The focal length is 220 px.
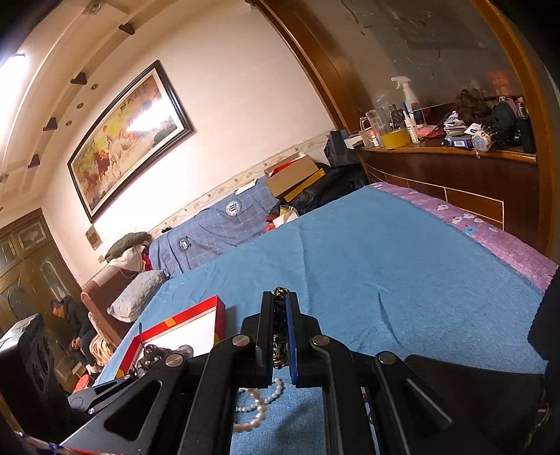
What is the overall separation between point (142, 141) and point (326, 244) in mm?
2160

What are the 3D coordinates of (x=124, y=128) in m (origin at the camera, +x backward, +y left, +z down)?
(-1.623, 1.615, -1.208)

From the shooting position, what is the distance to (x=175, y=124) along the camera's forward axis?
1629mm

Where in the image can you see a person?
[75, 319]

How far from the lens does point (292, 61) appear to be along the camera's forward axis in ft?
4.56

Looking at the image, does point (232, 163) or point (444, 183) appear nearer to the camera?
point (444, 183)

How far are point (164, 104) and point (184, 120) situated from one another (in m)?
0.32

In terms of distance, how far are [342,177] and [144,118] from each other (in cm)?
195.4

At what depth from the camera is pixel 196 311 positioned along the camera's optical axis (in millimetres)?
401

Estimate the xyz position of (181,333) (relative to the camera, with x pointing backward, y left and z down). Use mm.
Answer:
(-377, 190, 185)

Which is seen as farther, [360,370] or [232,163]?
[232,163]

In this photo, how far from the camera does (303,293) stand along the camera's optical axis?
33.8cm

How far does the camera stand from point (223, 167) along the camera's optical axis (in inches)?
70.77

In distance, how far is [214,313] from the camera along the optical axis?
1.289ft

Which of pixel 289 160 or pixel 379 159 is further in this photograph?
pixel 289 160

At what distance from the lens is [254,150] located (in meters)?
1.73

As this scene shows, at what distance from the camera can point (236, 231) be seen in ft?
5.47

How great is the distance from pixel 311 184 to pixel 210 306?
1053 millimetres

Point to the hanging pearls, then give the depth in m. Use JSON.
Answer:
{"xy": [257, 403], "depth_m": 0.191}
